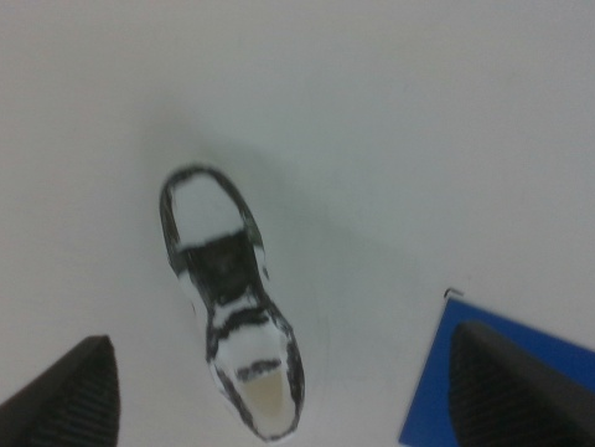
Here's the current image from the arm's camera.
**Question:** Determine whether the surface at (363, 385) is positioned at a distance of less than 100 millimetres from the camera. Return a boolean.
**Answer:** false

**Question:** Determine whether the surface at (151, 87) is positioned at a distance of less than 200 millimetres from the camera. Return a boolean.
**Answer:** false

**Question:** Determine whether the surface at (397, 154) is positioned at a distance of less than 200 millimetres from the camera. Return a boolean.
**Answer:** false

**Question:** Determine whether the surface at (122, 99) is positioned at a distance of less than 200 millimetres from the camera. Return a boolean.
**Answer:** false

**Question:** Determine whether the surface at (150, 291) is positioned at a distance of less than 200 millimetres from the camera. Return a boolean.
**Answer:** false

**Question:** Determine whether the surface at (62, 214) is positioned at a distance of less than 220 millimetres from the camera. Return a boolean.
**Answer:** false

